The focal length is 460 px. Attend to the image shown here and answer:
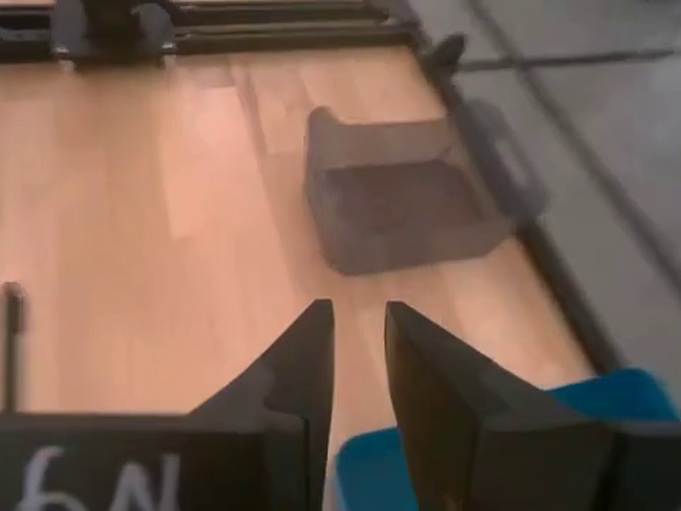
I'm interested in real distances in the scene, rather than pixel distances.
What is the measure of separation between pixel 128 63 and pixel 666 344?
171.6cm

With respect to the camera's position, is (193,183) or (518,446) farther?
(193,183)

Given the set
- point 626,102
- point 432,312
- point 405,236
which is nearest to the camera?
point 405,236

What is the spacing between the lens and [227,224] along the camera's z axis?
1.394 feet

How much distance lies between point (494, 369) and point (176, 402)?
31.6 cm

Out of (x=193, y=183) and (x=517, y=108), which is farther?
(x=517, y=108)

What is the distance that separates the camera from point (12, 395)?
1.035 ft

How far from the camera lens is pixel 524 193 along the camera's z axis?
1.365 ft

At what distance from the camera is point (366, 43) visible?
600 millimetres

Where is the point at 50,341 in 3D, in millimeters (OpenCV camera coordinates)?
(-223, 66, 341)

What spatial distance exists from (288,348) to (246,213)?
1.213 feet

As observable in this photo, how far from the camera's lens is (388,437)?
306 millimetres

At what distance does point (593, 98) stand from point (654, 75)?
484 mm

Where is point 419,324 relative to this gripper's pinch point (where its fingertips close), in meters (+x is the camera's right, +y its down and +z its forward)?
(0.011, -0.004, -0.016)

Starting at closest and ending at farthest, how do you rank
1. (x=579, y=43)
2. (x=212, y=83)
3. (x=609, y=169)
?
(x=212, y=83), (x=609, y=169), (x=579, y=43)

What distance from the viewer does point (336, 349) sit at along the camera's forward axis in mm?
384

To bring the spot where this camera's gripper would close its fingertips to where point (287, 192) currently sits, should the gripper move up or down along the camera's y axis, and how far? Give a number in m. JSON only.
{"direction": "up", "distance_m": 0.081}

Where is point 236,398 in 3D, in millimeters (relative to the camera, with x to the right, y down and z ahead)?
(-14, 19, 62)

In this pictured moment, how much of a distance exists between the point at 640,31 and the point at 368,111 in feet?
9.08

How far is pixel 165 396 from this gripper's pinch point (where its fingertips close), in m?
0.28

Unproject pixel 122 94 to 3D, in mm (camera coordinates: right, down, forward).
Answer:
(-235, -174, 482)

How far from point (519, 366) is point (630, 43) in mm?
2755

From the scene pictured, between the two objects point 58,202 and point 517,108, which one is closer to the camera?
point 58,202

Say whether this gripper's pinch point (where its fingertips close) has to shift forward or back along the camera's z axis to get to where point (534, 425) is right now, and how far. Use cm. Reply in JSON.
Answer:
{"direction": "back", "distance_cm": 5.2}

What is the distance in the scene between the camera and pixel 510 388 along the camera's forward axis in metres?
0.07

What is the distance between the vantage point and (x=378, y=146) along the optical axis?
0.47 metres

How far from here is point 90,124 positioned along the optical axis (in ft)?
1.49
